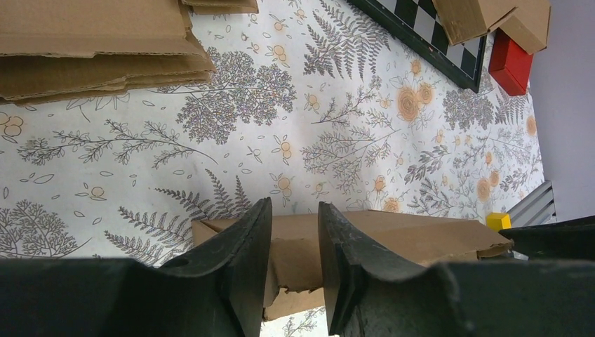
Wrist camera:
**Question:** Estimate the distance from the camera to the box seen at (408, 238). Answer in centimeters. Roughly is fine. Digits only.
**Answer:** 21

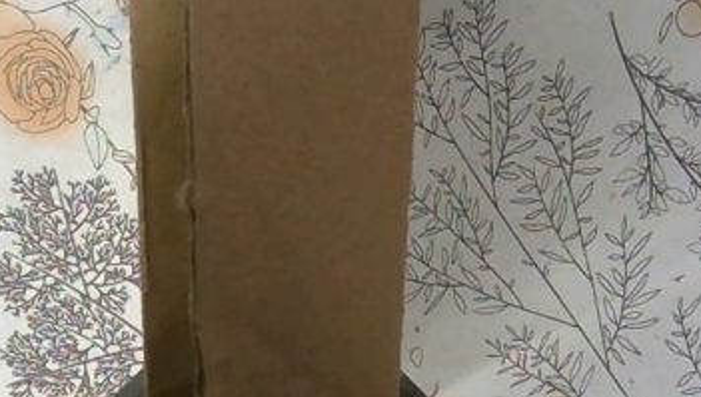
**Question:** Estimate the distance from the camera to the box seen at (278, 134). Answer in centimeters. Roughly is fine. Digits only.
**Answer:** 9

